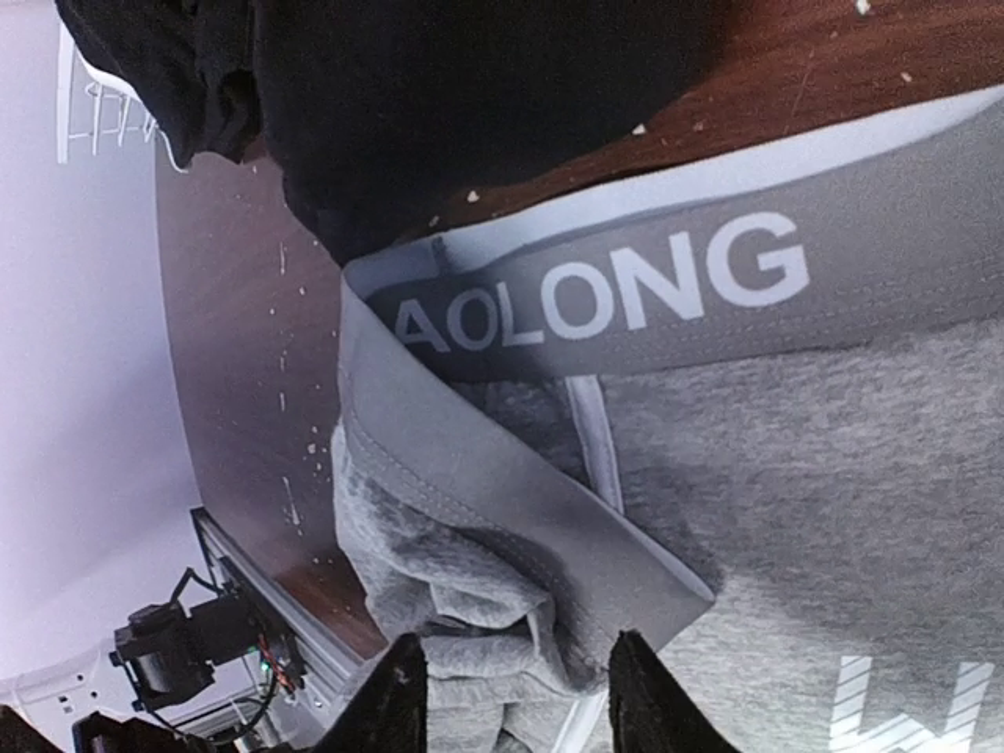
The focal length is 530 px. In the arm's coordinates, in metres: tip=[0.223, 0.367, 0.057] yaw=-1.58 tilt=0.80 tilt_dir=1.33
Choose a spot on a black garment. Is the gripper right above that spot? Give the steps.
Black garment: at (402, 102)
Going straight down, the gripper lands at: (616, 587)
Gap right in the picture ≈ -0.026 m
Gap up in the picture ≈ 0.102 m
Picture right, in the arm's axes = (cos(yaw), sin(yaw)) = (cos(-1.58), sin(-1.58)) = (-0.009, -1.000)
Picture up, in the arm's axes = (-sin(yaw), cos(yaw)) = (1.000, -0.009)
Move = gap right × picture right + gap up × picture up = -0.026 × (-0.009, -1.000) + 0.102 × (1.000, -0.009) = (0.102, 0.025) m
Target = tip + move = (0.223, 0.367) + (0.102, 0.025) = (0.325, 0.392) m
Length of the move = √(0.102² + 0.025²) = 0.105 m
Lined up (within 0.02 m)? 0.105 ≥ 0.02, so no
